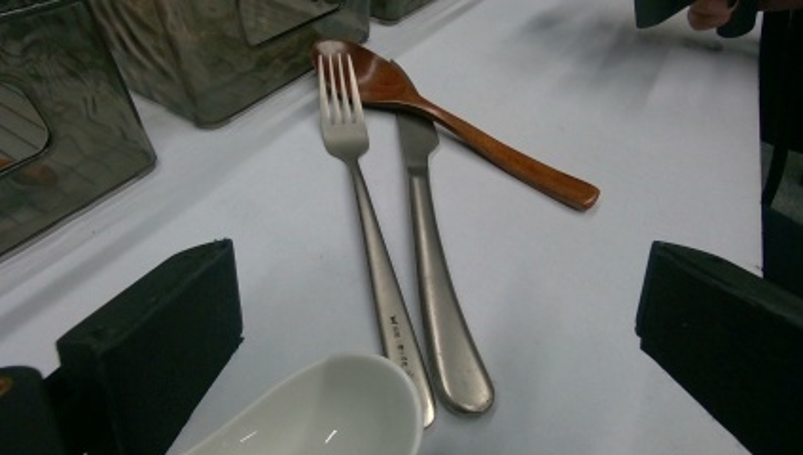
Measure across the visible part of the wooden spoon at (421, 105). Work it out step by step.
Physical size ≈ 18.0 cm
Edges: (312, 47), (596, 200)
Size in pixels = sqrt((596 - 312)^2 + (200 - 47)^2) = 323 px
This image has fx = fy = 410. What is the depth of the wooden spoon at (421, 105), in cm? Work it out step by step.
Distance from the camera = focal length * physical size / size in pixels = 410 * 18.0 / 323 = 22.8 cm
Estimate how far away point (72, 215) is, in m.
0.170
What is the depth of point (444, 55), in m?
0.295
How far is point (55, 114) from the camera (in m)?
0.148
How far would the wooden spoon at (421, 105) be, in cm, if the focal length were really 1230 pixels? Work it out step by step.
Distance from the camera = focal length * physical size / size in pixels = 1230 * 18.0 / 323 = 68.5 cm
